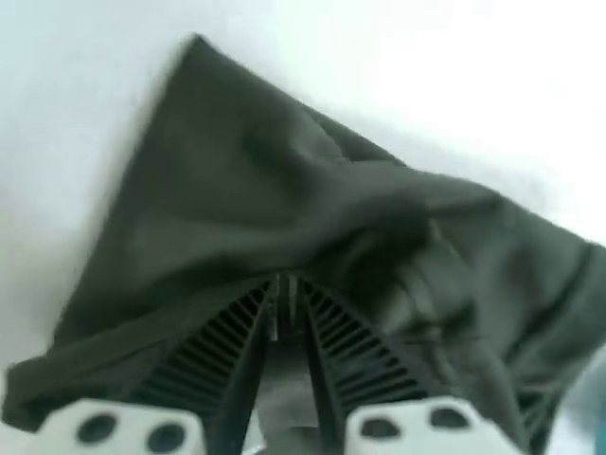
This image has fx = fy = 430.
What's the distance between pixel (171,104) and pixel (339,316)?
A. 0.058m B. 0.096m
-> B. 0.096m
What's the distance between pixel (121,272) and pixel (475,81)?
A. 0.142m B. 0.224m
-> A. 0.142m
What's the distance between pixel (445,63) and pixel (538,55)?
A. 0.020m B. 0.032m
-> B. 0.032m
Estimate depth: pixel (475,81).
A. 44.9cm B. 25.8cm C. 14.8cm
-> C. 14.8cm
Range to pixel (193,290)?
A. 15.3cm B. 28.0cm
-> A. 15.3cm
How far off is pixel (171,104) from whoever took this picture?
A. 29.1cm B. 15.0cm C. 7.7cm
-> B. 15.0cm
